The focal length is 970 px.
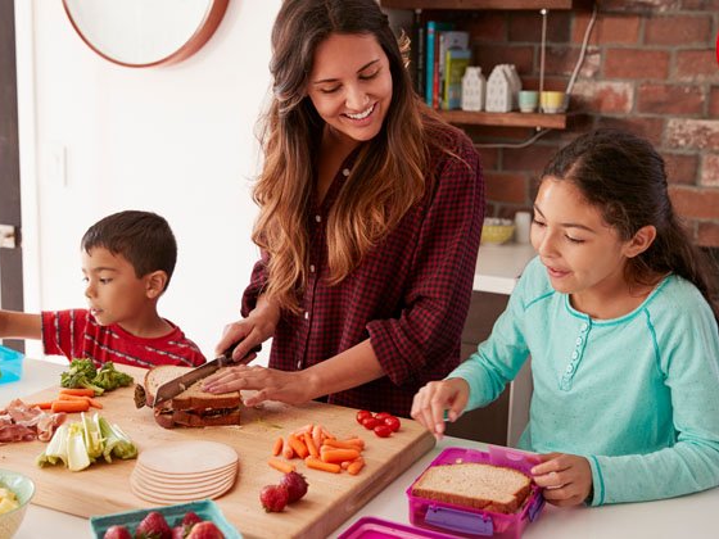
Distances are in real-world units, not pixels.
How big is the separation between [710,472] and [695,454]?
0.03m

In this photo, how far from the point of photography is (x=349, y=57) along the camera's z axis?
1759 mm

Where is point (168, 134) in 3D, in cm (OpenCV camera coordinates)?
(-61, -44, 311)

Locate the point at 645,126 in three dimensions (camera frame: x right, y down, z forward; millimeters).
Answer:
(923, -463, 3167)

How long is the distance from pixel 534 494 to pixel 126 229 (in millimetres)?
1092

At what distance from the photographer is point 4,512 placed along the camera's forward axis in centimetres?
122

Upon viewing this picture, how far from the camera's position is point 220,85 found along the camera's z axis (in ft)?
9.81

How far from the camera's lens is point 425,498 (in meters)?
1.34

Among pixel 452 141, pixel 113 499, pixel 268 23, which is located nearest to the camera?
pixel 113 499

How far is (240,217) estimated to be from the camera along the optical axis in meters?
3.04

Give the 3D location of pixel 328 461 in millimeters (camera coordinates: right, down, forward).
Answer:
(-48, 290, 1465)

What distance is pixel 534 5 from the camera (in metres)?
2.96

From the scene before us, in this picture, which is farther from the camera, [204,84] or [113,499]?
[204,84]

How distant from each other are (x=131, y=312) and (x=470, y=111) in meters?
1.51

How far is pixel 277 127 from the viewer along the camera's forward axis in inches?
78.5

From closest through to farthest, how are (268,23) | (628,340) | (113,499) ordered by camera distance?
(113,499), (628,340), (268,23)

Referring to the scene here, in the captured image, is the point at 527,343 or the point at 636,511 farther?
the point at 527,343

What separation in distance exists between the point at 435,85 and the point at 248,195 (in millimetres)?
728

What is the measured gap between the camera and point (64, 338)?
214 cm

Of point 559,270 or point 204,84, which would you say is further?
point 204,84

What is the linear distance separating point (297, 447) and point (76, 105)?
2.11 m

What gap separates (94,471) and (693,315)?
96cm

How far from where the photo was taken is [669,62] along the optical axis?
3094 millimetres
